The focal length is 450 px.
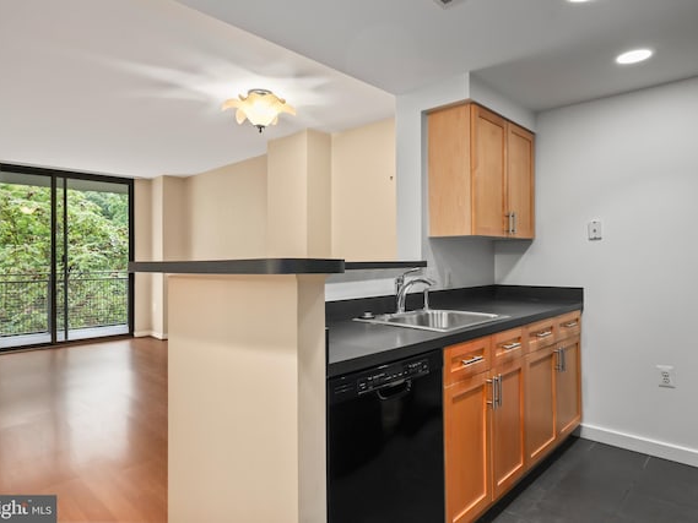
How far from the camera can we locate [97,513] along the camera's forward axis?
2.13 meters

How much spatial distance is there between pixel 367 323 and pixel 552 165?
1.90 m

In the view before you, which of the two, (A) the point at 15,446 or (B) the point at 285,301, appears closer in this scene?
(B) the point at 285,301

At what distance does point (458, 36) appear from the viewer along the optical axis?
212cm

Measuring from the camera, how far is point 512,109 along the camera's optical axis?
292 centimetres

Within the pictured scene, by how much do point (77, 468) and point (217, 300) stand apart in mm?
1881

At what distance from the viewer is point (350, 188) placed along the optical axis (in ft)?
14.6

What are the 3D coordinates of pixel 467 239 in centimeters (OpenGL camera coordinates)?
(83, 15, -308)

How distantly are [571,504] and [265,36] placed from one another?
269 centimetres

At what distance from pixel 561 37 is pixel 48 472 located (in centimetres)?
352

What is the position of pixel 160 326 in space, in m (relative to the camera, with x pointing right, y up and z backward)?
(-2.83, -0.98, -6.82)

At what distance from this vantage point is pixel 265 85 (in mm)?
3370

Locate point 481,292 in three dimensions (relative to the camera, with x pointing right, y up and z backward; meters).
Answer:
(0.97, -0.22, -3.22)

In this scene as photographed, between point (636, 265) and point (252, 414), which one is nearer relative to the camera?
point (252, 414)

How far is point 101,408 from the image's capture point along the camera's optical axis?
11.8 feet

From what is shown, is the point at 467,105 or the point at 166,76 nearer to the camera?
the point at 467,105

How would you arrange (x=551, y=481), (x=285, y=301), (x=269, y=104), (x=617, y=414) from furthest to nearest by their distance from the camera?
(x=269, y=104) > (x=617, y=414) > (x=551, y=481) > (x=285, y=301)

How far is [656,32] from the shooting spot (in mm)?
2067

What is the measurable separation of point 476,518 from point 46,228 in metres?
6.49

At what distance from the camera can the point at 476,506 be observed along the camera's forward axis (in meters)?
1.85

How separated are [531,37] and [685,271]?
5.38ft

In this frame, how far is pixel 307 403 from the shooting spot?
119cm

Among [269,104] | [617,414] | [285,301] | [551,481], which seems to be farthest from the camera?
[269,104]
